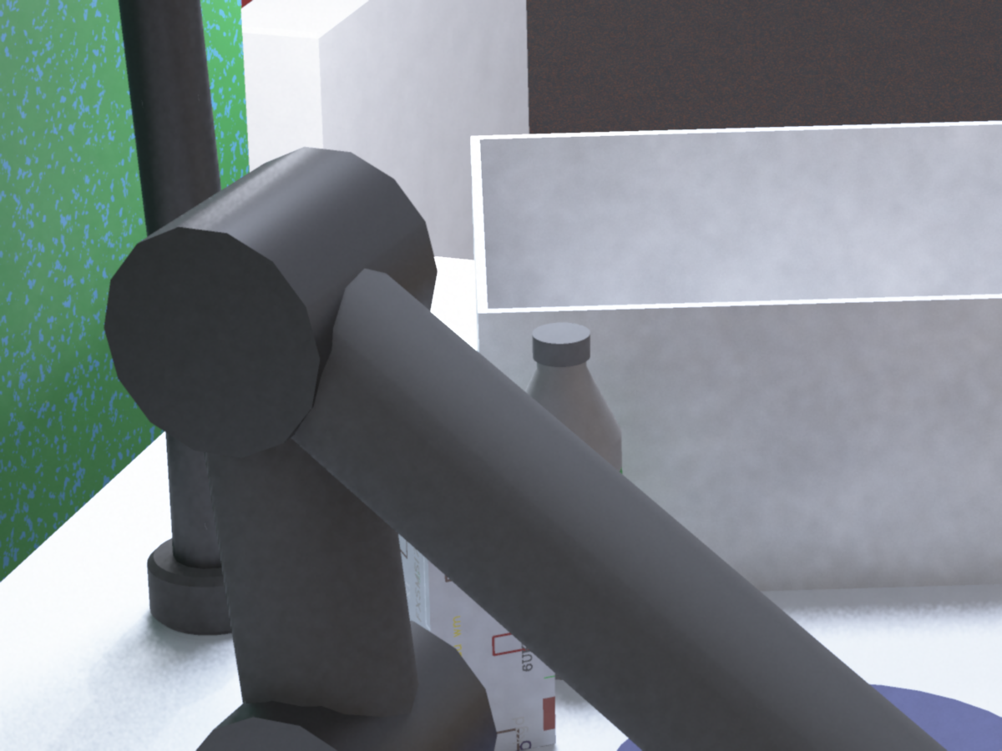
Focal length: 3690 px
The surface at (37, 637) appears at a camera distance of 201cm.
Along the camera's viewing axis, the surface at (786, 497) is 202cm out.
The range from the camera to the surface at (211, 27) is 250cm.
